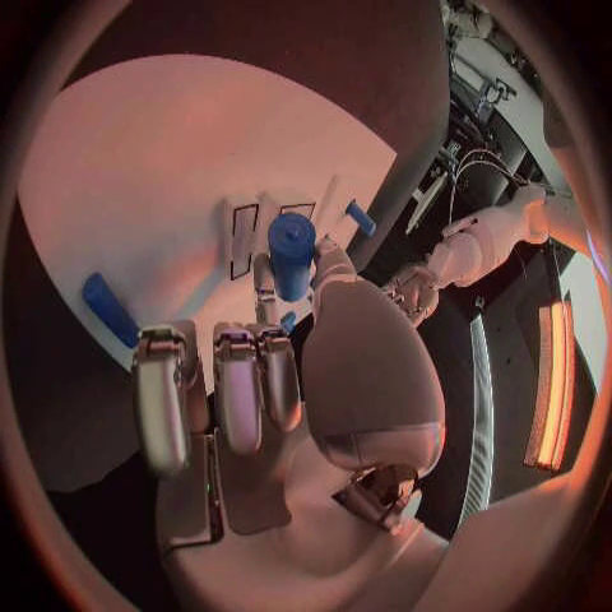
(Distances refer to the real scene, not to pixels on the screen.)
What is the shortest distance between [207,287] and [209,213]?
0.191ft

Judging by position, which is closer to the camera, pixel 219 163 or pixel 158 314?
pixel 219 163

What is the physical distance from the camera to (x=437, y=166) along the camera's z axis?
3.221ft

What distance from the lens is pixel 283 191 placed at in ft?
0.426

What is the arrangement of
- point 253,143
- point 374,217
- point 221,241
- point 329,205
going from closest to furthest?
point 253,143 < point 221,241 < point 329,205 < point 374,217

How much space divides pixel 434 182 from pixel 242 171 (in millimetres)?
1753

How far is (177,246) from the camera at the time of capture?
0.093m

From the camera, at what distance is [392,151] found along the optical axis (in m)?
0.212

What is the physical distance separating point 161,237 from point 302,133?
11.5 centimetres

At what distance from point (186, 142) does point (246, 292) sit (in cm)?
14.0

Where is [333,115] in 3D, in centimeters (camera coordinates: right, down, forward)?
(2.7, -12.8, 10.9)

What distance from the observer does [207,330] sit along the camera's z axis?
6.89 inches

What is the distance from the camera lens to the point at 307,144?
116 millimetres

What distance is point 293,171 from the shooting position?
0.412ft

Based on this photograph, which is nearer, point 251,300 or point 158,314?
point 158,314

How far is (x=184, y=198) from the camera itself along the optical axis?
79 mm

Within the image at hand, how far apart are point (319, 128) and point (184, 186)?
0.108 m

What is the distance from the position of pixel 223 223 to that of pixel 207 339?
0.402ft

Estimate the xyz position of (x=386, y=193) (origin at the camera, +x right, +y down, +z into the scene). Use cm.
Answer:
(18.7, -19.8, 31.9)

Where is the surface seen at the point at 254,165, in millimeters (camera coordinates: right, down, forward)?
(-32, -76, 99)

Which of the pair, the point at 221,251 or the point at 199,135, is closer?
the point at 199,135

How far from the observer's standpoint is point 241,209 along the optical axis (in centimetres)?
10.1

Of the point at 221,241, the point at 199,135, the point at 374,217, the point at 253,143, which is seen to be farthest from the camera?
the point at 374,217
